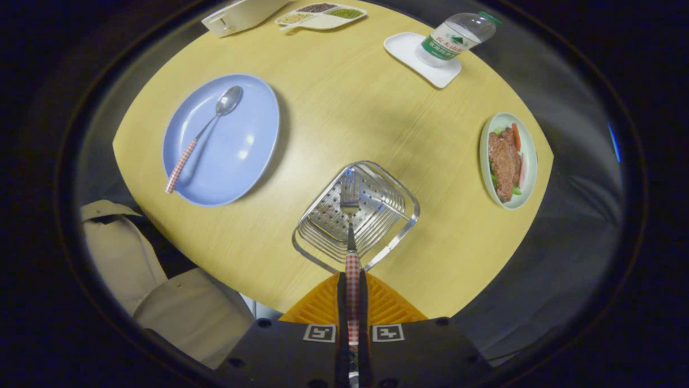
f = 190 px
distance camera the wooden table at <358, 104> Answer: I'd estimate 0.234 m.
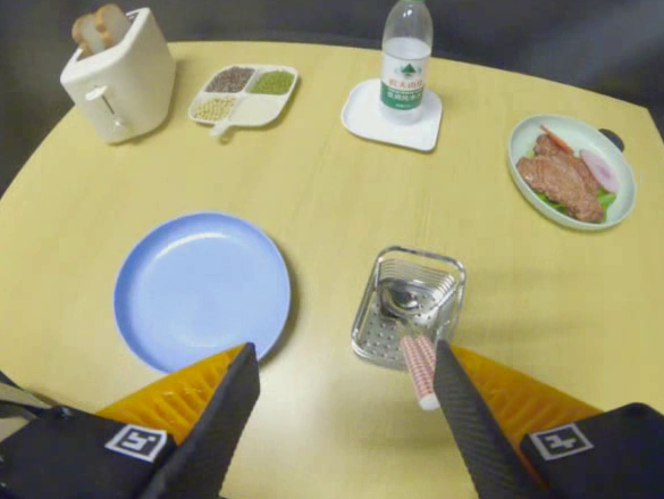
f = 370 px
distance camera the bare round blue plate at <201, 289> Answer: I'd estimate 0.396 m.
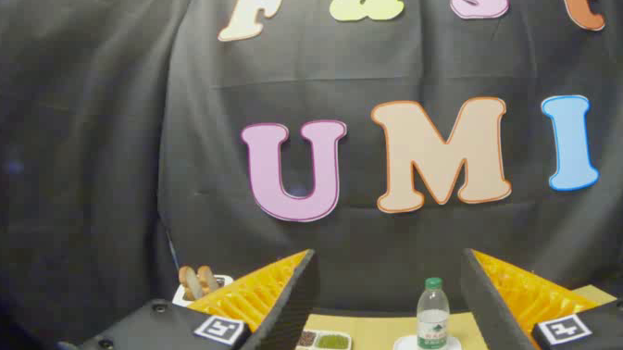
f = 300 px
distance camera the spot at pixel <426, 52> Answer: I'd estimate 0.711 m.
